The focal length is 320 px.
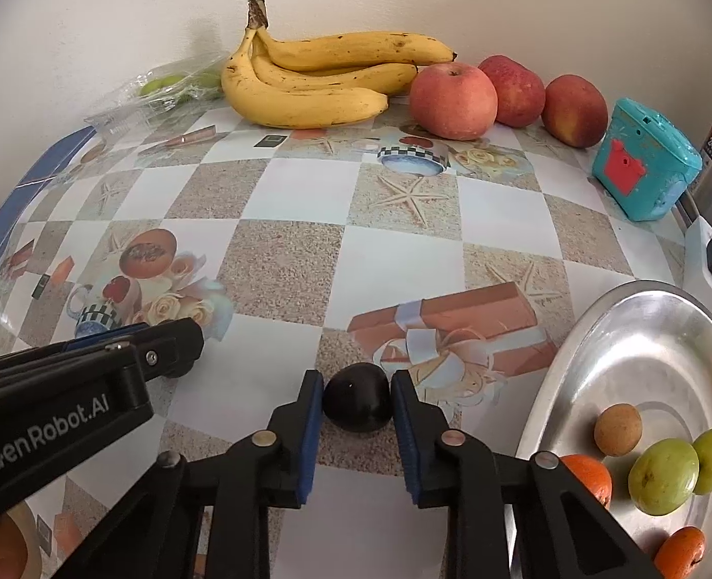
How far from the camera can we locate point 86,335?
0.145 m

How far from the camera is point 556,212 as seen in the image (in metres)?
0.182

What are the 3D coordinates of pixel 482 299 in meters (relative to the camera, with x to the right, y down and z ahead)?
(0.064, 0.005, 0.149)

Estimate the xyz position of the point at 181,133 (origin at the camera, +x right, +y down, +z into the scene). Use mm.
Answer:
(-186, -169, 269)

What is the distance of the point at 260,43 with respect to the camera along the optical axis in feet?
0.768

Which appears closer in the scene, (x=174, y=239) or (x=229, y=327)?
(x=229, y=327)

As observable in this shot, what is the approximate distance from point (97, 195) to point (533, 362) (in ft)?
1.217

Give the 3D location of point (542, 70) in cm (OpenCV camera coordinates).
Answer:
(21.9, -25.9, 25.4)

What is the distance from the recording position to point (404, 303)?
0.488 feet

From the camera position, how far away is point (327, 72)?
253 mm

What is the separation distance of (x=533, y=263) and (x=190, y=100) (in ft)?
1.148

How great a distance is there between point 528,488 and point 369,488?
0.068 metres

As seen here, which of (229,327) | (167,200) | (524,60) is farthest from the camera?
(524,60)

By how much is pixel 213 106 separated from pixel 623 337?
0.432 metres

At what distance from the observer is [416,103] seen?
0.701ft

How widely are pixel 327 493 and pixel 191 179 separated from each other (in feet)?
0.754

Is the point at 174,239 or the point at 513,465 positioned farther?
the point at 174,239

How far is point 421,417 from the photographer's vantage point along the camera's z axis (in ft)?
0.291

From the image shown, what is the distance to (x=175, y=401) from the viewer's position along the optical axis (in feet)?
0.414

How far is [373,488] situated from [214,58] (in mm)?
461

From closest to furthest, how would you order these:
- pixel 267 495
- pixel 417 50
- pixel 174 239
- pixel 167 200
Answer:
pixel 267 495 → pixel 174 239 → pixel 167 200 → pixel 417 50

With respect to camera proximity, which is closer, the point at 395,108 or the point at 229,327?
the point at 229,327

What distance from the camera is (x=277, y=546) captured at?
0.093 m
